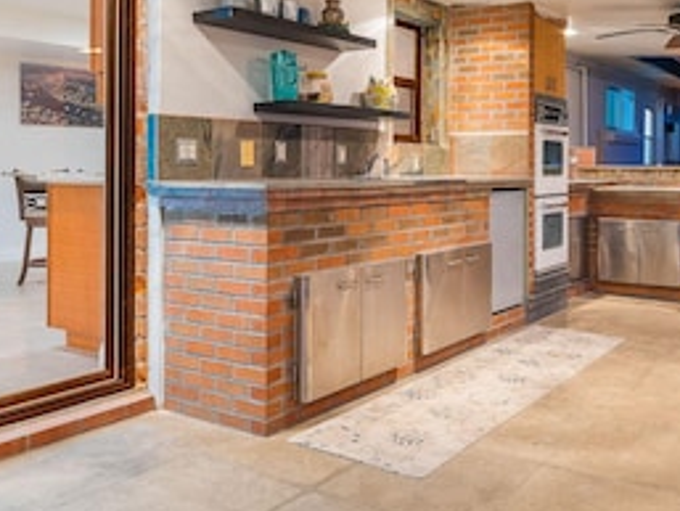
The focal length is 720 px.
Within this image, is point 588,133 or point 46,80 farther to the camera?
point 588,133

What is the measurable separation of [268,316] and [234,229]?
42 cm

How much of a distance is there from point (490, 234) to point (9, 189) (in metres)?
4.62

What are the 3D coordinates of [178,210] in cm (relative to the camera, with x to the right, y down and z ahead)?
(-72, -23, 354)

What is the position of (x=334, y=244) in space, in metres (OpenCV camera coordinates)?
(0.00, -0.07, 3.52)

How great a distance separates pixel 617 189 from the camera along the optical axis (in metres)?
6.05

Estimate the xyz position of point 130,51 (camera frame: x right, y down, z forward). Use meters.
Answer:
(-0.95, -0.97, 3.49)

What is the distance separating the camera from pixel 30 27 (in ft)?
22.7

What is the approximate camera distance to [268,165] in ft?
13.7

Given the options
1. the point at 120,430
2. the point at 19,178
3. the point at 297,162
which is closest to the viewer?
the point at 120,430

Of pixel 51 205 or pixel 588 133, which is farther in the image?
pixel 588 133

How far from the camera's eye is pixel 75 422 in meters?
3.40

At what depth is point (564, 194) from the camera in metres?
5.56

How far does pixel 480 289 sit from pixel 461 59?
6.42ft

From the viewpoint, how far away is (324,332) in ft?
11.2

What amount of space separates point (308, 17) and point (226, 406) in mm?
2118

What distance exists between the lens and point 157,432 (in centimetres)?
341

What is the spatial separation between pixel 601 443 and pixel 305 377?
51.4 inches

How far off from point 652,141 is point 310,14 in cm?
989

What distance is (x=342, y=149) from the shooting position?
181 inches

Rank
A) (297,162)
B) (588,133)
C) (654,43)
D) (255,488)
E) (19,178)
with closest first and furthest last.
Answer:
(255,488)
(297,162)
(19,178)
(654,43)
(588,133)

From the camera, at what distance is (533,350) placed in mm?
4426

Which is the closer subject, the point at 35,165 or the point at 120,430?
the point at 120,430
